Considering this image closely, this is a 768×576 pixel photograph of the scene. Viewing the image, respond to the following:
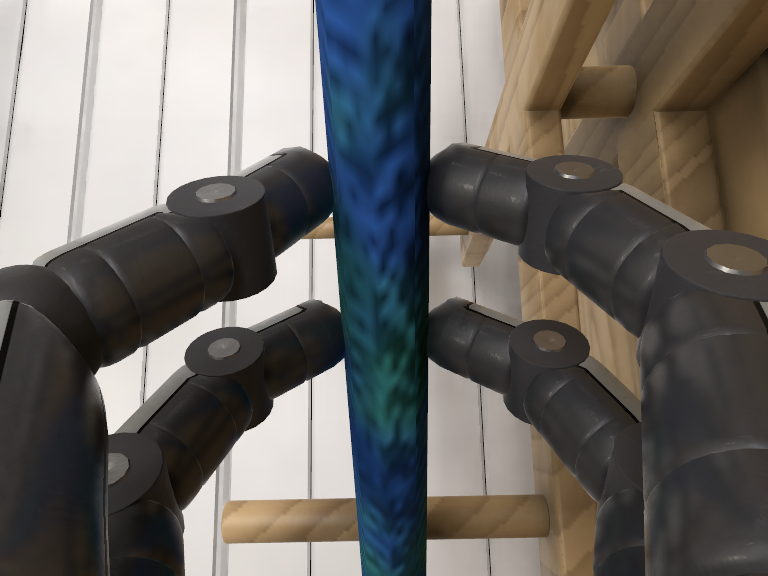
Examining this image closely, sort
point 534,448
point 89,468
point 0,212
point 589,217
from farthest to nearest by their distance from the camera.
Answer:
point 0,212
point 534,448
point 589,217
point 89,468

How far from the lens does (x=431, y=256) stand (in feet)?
1.691

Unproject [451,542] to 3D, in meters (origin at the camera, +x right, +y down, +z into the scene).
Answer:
(0.051, 0.191, 0.465)

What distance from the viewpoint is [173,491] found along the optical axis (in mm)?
105

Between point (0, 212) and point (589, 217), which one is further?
point (0, 212)

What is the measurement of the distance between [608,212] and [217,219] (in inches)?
2.34

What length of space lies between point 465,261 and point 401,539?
0.292 metres

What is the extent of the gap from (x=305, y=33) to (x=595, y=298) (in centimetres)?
53.5

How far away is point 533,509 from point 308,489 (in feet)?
0.982

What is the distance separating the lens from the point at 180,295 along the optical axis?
3.59 inches

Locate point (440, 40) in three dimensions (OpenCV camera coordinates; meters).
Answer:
(0.051, -0.224, 0.561)

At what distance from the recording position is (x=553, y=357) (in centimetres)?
12.2

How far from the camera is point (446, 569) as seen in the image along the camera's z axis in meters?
0.461

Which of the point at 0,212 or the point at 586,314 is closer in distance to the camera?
the point at 586,314

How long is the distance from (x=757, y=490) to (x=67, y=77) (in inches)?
24.94

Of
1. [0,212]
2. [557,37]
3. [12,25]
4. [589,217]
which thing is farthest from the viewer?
[12,25]

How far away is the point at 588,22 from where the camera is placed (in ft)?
0.592

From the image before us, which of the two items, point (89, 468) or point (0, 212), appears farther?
point (0, 212)

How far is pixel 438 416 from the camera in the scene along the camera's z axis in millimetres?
486

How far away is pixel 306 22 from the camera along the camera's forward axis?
0.567 m

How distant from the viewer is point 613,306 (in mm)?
90

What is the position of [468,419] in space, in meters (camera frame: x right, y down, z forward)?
(0.066, 0.103, 0.485)

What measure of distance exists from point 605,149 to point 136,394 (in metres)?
0.395
